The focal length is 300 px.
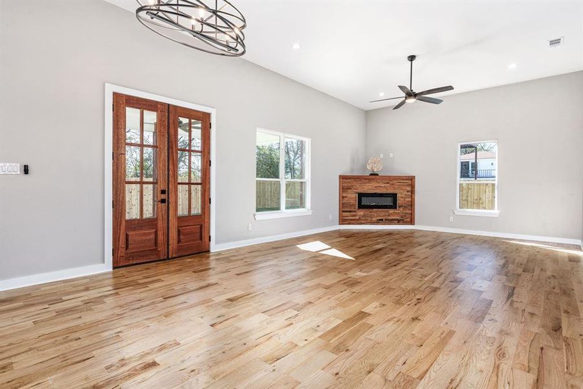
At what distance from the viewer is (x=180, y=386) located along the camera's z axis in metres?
1.60

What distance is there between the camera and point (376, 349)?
6.53 feet

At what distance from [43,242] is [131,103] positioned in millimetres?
1971

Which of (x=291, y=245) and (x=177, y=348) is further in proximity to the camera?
(x=291, y=245)

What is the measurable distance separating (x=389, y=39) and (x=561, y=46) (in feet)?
9.43

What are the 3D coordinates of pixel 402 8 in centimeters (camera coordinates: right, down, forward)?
(142, -237, 381)

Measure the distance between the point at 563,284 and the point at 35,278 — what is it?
5858 mm

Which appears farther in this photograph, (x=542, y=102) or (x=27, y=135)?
(x=542, y=102)

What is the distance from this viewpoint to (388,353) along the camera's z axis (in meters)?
1.95

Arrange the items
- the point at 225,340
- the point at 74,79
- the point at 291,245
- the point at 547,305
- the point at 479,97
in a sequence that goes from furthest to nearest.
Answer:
the point at 479,97, the point at 291,245, the point at 74,79, the point at 547,305, the point at 225,340

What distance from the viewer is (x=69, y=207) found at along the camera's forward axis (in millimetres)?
3516

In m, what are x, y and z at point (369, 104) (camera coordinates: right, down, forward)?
(2.16, -2.49, 8.25)

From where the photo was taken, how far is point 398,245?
222 inches

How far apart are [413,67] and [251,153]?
138 inches

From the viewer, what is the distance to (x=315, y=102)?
713cm

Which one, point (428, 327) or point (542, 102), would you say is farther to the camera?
point (542, 102)

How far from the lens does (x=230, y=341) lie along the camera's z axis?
2076 millimetres

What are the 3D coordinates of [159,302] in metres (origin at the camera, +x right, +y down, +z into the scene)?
(-1.23, 1.00, 2.78)

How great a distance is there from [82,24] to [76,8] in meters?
0.18

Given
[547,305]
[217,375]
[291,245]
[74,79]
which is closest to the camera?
[217,375]

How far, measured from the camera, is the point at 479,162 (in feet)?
23.3

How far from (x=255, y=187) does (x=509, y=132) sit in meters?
5.75

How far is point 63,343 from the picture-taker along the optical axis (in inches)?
80.5
